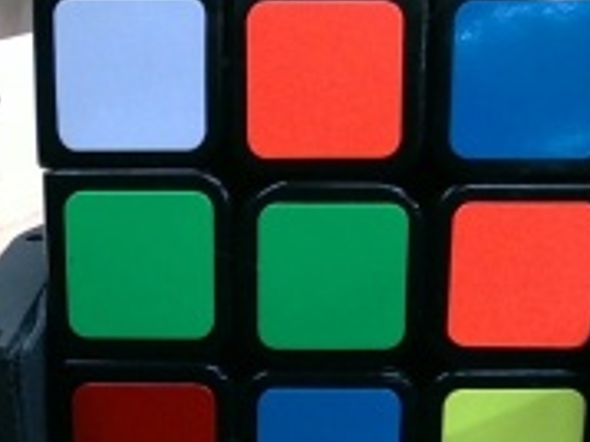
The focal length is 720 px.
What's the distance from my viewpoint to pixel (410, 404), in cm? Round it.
8 cm
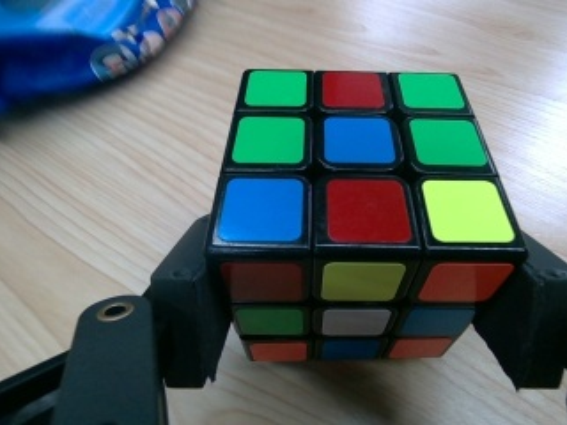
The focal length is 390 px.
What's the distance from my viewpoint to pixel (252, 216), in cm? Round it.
6 cm
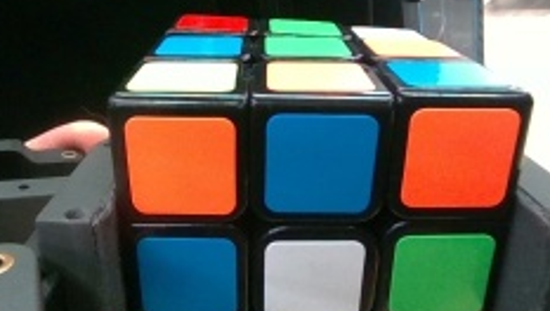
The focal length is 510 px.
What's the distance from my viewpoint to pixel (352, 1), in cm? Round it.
143 cm
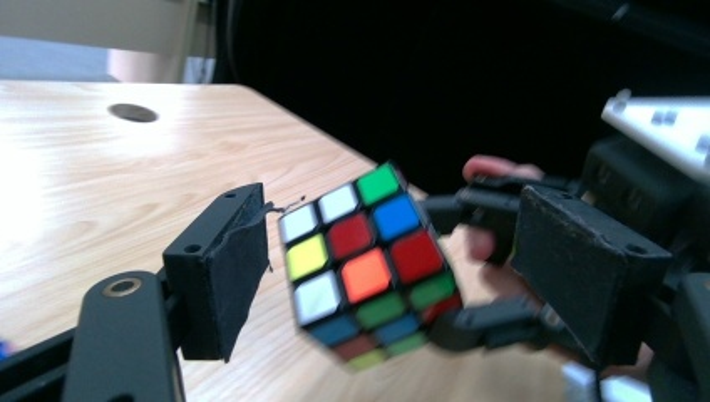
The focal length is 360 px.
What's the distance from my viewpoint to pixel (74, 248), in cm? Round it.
24 cm
